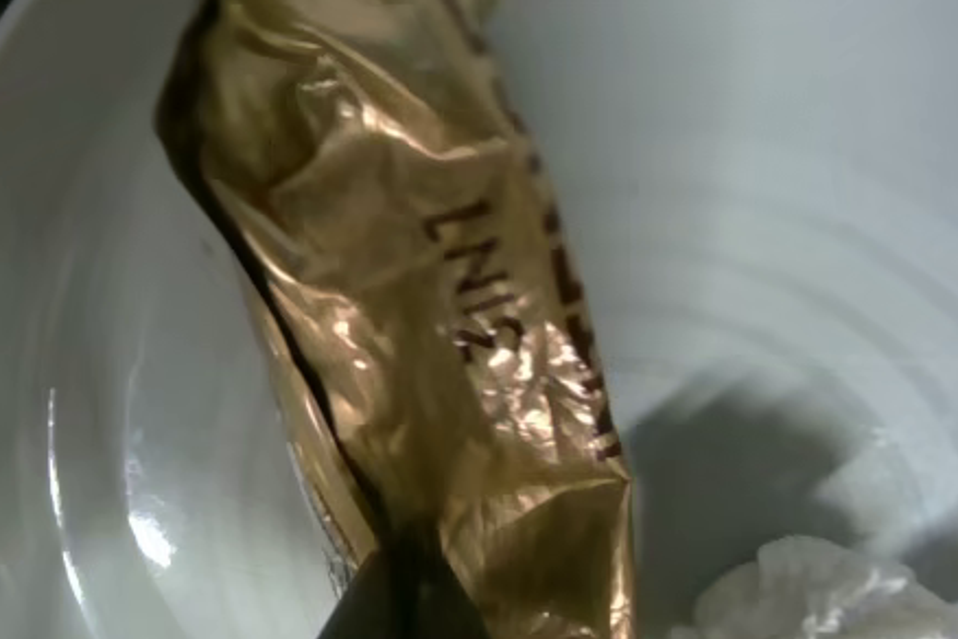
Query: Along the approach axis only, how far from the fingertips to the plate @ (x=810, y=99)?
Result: 0.6 cm
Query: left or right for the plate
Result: Right
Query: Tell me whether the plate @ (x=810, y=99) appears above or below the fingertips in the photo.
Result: Above
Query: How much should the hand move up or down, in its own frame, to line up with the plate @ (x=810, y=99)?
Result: Up 6.2 cm
